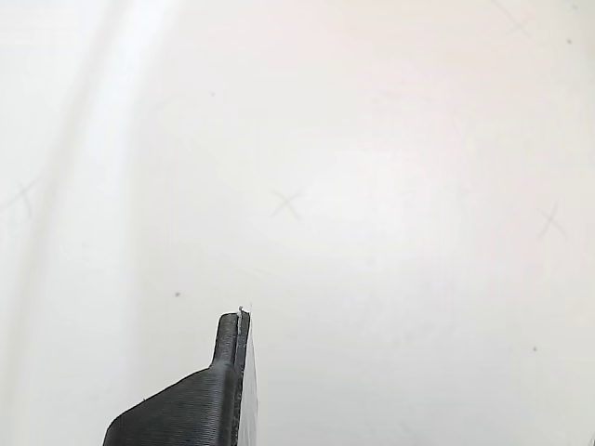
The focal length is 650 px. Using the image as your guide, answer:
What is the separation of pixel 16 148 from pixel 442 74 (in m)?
0.190

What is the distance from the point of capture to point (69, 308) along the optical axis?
0.219 meters

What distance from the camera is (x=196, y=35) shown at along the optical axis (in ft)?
0.894

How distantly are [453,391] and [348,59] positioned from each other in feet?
0.485

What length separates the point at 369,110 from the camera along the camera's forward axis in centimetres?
26.4

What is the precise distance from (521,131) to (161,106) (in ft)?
0.510

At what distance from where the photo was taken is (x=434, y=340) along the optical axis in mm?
226

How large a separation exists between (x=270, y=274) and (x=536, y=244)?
4.21 inches

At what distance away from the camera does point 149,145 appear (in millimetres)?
248

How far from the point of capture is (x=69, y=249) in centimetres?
22.8

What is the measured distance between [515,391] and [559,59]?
16.7cm

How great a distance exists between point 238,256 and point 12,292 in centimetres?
9.0

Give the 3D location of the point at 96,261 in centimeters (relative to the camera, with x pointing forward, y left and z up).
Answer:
(22.7, 8.1, -1.3)

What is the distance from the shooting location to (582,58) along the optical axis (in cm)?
29.2

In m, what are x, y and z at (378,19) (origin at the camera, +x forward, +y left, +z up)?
(0.285, -0.030, 0.096)

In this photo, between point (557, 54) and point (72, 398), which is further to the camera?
point (557, 54)

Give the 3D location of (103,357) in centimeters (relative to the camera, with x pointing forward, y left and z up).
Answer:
(21.4, 7.5, -4.7)

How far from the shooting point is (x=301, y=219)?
0.241m

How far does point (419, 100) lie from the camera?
26.9cm
